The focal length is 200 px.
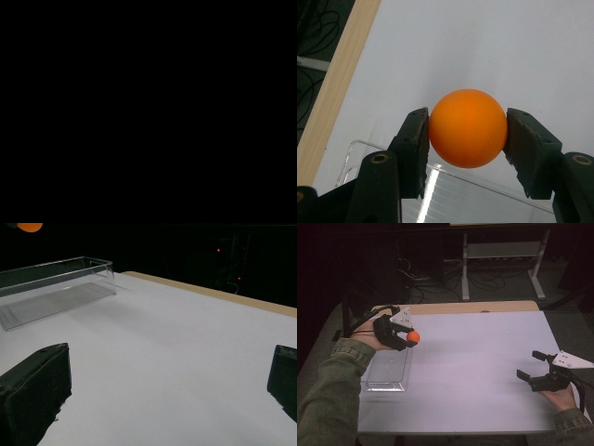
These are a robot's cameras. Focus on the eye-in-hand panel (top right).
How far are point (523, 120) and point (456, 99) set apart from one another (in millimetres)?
30

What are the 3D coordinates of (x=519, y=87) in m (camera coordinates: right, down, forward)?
(0.105, -0.034, 0.284)

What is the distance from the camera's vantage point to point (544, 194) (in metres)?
0.071

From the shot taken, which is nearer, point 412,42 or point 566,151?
point 566,151

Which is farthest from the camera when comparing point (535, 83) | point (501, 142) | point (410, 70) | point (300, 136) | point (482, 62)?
point (300, 136)

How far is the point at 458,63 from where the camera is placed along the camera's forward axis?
32.5 cm

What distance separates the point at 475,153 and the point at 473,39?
0.280 metres

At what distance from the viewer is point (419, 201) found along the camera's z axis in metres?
0.295

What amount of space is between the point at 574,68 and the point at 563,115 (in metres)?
0.067

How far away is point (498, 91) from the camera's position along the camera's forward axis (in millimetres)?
293

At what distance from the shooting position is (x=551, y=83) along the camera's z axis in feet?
0.887

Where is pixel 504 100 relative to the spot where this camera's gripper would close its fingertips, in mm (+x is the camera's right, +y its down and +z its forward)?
(72, -23, 174)

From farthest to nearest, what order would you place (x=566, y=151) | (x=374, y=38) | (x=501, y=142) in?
(x=374, y=38), (x=566, y=151), (x=501, y=142)

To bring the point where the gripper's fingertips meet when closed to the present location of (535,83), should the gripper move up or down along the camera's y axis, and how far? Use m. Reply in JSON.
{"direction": "up", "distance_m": 0.046}

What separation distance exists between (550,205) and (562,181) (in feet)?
0.704

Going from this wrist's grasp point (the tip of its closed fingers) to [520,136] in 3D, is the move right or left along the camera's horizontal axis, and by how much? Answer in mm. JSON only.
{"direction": "right", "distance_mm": 18}

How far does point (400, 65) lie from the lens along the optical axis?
0.364 meters

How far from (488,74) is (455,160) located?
0.786 ft

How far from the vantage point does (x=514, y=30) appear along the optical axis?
305 millimetres

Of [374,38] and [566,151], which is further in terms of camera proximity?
[374,38]

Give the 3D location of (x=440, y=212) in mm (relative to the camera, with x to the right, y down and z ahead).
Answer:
(-7, 141, 281)

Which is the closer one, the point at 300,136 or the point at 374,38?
the point at 374,38

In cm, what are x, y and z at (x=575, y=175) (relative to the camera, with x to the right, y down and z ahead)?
(3.6, 1.8, 5.5)

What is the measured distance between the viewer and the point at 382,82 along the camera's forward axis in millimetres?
369

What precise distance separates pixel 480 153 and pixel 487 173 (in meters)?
0.207

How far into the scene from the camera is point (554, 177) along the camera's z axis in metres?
0.068

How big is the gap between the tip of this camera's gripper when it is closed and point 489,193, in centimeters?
18.9
